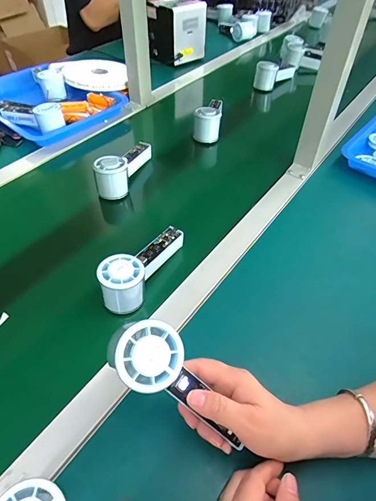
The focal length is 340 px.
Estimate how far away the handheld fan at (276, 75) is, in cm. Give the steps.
Edge pixels: (254, 76), (293, 76)
Physical size: about 10.6 cm
Size in pixels = 293 - 254 = 39 px
Depth = focal length * physical size / size in pixels = 340 * 10.6 / 39 = 92.4 cm
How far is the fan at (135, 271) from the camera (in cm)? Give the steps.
Edge pixels: (97, 279), (184, 235)
Physical size: about 13.3 cm
Size in pixels = sqrt((184 - 97)^2 + (279 - 235)^2) = 97 px
Depth = focal length * physical size / size in pixels = 340 * 13.3 / 97 = 46.6 cm
